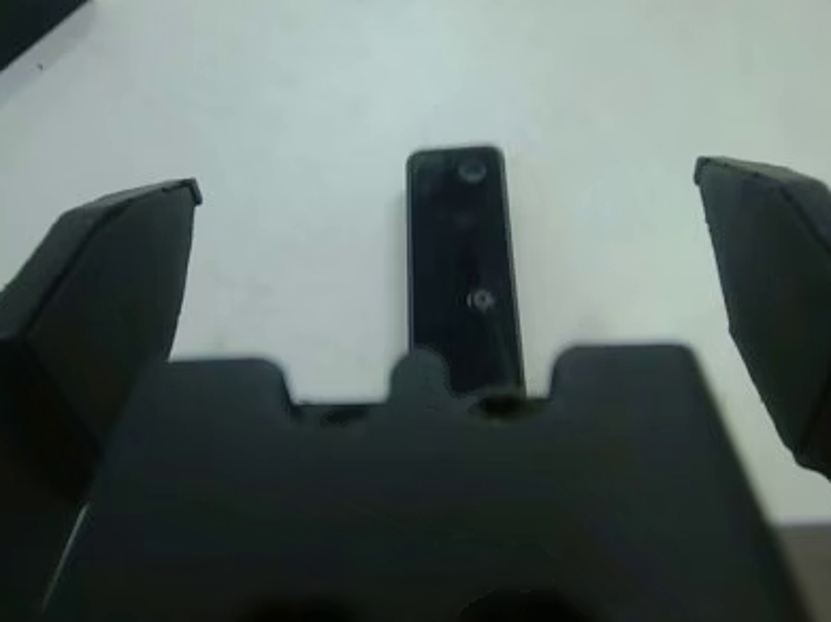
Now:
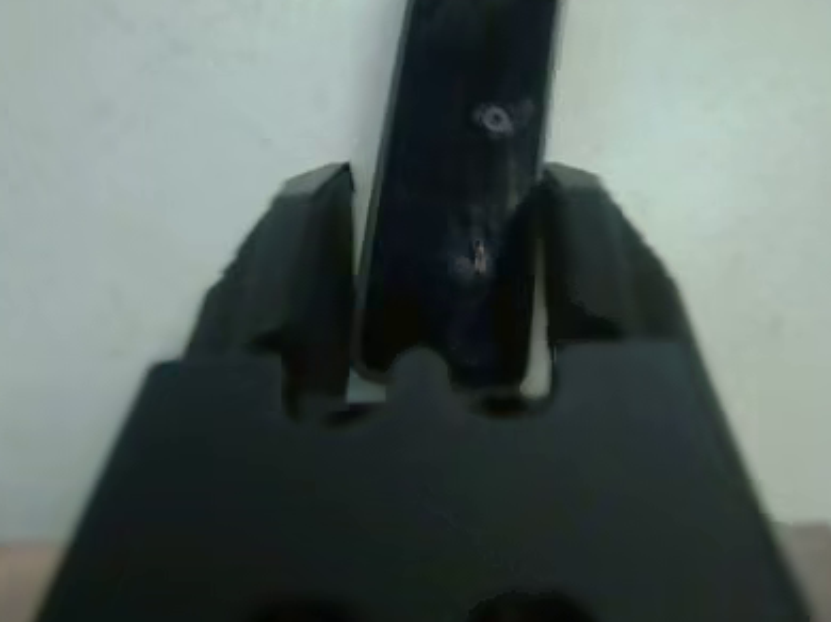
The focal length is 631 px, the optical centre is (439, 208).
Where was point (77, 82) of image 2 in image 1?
[205, 330]
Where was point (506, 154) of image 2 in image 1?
[492, 325]
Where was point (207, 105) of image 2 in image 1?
[288, 327]
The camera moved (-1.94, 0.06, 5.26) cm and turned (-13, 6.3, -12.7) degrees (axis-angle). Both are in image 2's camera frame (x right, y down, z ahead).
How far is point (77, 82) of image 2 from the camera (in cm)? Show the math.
Same point in image 1: (205, 330)
Lens distortion: small
Corrected for the turn = (205, 330) rotated by (13, -6.3, 12.7) degrees = (119, 124)
Parallax in x = 119 - 77 = 42 px
Pixels from centre = 119 - 439 = -320 px
Depth = (focal length * move right - pixels from centre * move ahead) / parallax = (631 * (-1.94) - (-320) * 5.26) / 42 = (-1224.14 - (-1683.2)) / 42 = 459.06 / 42 = 10.9 cm
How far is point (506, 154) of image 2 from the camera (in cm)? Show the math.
Same point in image 1: (492, 325)
Lens distortion: small
Corrected for the turn = (492, 325) rotated by (13, -6.3, 12.7) degrees = (412, 182)
Parallax in x = 412 - 506 = -94 px
Pixels from centre = 412 - 439 = -27 px
Depth = (focal length * move right - pixels from centre * move ahead) / parallax = (631 * (-1.94) - (-27) * 5.26) / (-94) = (-1224.14 - (-142.02)) / (-94) = -1082.12 / (-94) = 11.5 cm
